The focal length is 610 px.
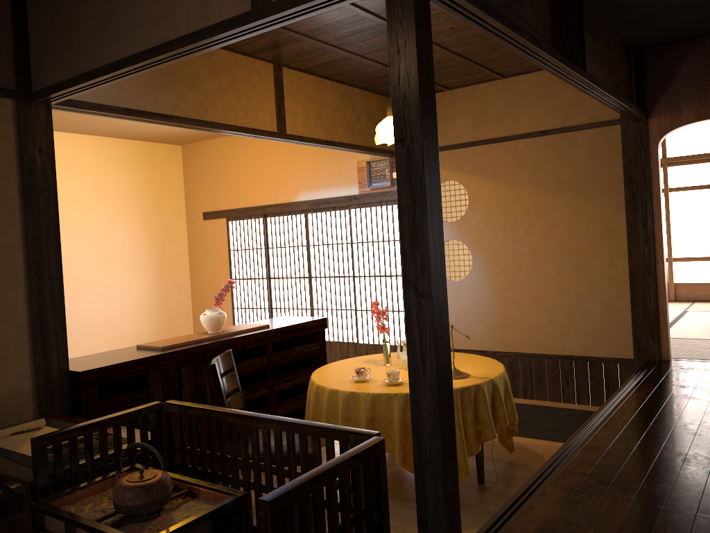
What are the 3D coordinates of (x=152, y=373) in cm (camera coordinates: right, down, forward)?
(-123, 76, 374)

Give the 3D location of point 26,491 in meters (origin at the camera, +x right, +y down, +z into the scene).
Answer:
(-1.21, 0.90, 2.27)

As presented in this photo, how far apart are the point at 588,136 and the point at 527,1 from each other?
2.58 metres

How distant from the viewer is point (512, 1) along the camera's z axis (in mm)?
2917

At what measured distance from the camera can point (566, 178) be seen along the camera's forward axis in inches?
217

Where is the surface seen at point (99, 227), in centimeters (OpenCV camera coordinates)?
(-310, -25, 746)

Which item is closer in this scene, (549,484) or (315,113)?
(549,484)

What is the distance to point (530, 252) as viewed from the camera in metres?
5.73

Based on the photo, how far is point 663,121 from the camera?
504 cm

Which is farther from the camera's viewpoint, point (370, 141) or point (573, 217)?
point (370, 141)

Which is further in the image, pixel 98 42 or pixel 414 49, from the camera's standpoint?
pixel 98 42

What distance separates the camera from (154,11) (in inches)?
106

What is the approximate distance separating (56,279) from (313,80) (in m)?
2.82

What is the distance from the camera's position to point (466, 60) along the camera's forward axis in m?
5.11

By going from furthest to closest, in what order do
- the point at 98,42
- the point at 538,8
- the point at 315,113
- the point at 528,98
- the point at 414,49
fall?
the point at 528,98, the point at 315,113, the point at 538,8, the point at 98,42, the point at 414,49

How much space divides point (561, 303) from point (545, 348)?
45cm

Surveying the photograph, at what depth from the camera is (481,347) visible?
19.9 ft

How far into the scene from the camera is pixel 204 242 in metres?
8.33

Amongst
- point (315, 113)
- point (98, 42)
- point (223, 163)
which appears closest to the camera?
point (98, 42)

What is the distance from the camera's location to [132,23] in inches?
109

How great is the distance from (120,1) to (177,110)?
1296 mm

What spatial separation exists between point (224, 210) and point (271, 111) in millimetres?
3435

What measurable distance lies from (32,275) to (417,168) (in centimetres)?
235
